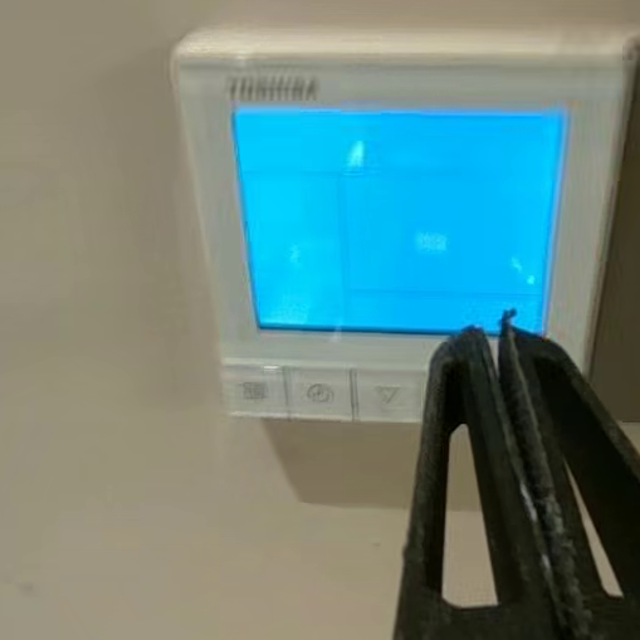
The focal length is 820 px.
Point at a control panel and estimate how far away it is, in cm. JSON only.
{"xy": [399, 58], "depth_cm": 14.5}
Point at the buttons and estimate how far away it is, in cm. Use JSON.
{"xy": [318, 394], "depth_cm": 18.5}
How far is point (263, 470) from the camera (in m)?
0.22
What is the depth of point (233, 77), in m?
0.15
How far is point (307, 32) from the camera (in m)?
0.16
